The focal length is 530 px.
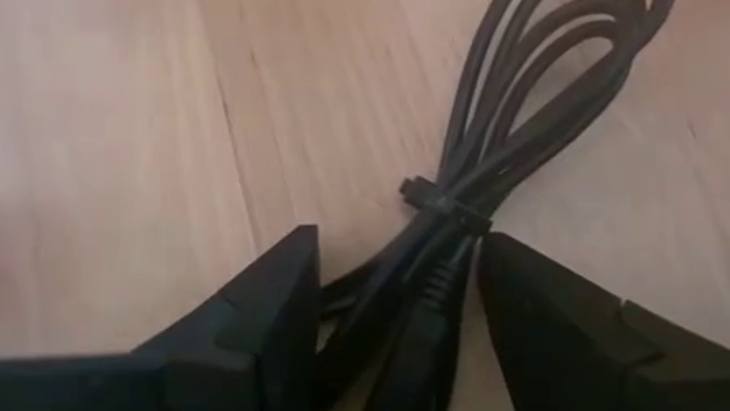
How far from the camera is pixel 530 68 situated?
10.4 centimetres

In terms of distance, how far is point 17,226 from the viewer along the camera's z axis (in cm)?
10.3

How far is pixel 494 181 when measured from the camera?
0.097 meters

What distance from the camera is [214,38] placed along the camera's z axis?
0.353 feet

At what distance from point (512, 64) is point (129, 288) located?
0.276ft

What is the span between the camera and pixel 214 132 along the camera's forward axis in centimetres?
10.4

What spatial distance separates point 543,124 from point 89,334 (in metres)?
0.091

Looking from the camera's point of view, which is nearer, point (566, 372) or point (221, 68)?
point (566, 372)

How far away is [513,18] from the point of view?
105mm

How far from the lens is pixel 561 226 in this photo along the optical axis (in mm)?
99

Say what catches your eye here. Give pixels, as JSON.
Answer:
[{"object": "black cord", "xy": [500, 92]}]

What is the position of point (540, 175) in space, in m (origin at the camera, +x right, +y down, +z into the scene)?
(0.033, -0.006, 0.101)

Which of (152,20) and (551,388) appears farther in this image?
(152,20)

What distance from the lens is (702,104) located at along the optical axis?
0.331 ft

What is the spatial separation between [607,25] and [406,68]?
0.040 m

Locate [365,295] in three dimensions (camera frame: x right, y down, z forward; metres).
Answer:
(0.000, 0.016, 0.095)

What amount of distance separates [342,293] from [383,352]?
0.013 metres
